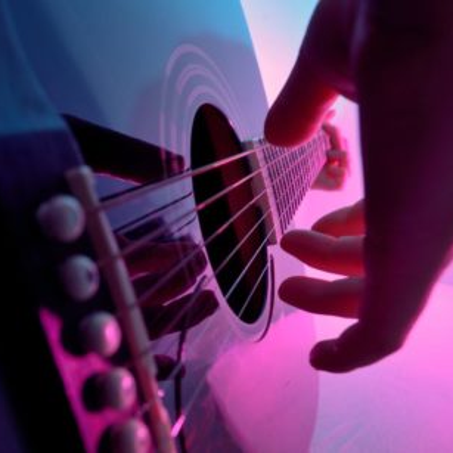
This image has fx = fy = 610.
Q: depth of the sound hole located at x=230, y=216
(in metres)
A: about 0.285 m
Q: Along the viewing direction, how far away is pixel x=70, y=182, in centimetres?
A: about 13.6 cm
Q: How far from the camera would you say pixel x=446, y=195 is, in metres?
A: about 0.154 m
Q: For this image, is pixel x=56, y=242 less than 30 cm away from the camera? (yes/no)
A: yes
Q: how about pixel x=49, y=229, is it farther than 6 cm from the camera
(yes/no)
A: yes
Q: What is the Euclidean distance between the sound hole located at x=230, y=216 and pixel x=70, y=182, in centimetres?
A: about 15.6 cm
